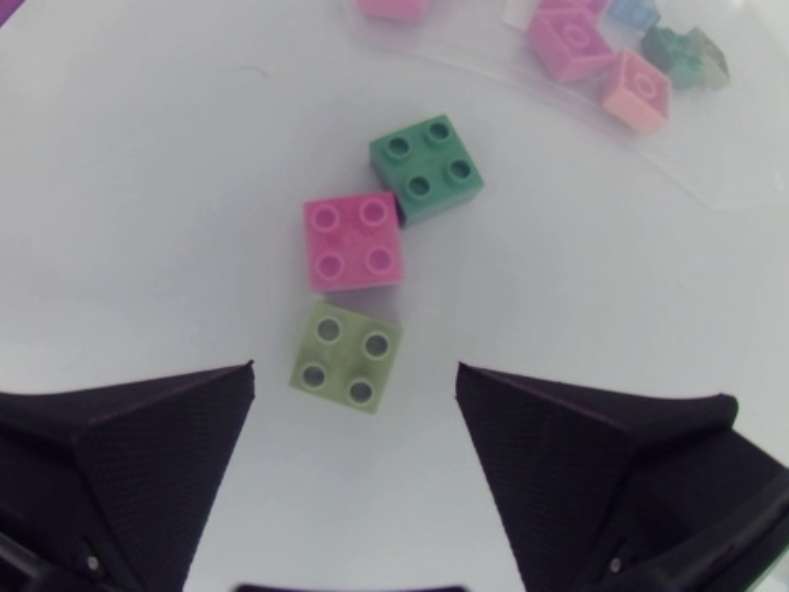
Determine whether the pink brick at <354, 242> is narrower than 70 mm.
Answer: Yes
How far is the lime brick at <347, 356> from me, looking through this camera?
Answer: 121 mm
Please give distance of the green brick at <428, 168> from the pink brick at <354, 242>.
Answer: 37 mm
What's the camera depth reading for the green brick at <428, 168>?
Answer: 126 mm
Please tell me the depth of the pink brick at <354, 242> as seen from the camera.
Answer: 123 mm
